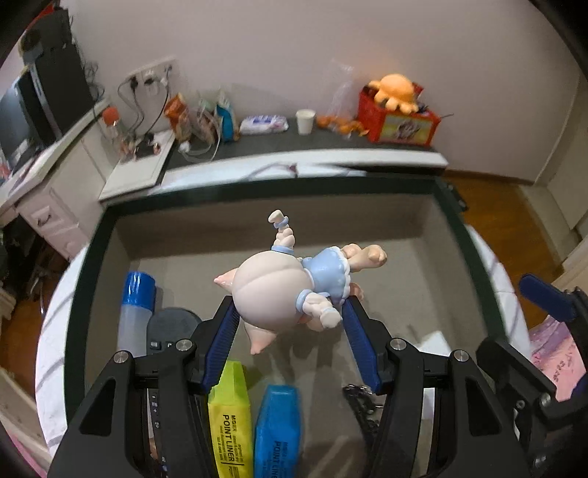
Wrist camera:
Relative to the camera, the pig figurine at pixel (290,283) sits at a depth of 0.090 meters.
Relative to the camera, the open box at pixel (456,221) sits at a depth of 0.132 meters.
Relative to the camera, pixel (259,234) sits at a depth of 0.175 meters.
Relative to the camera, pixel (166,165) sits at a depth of 0.741 meters.
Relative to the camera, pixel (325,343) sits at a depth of 0.137 meters.
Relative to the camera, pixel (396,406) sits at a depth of 0.044 meters.
